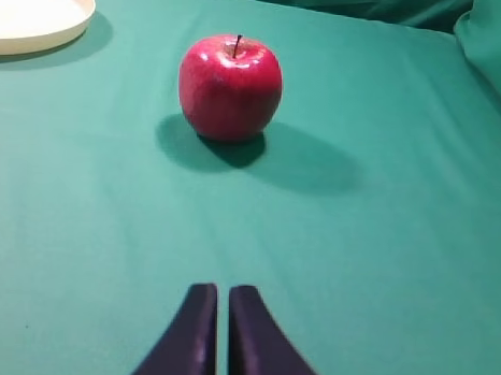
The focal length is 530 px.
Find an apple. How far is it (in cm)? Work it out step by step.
Pixel: (231, 75)
Opposite edges: (231, 35), (231, 141)
Size in the image = 141 - 35 = 106 px
Actual size ~ 8.0 cm
Distance from the camera = focal length * actual size / size in the image = 530 * 8.0 / 106 = 40.0 cm
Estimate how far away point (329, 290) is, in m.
0.306
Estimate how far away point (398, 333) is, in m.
0.288
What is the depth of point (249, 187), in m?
0.373
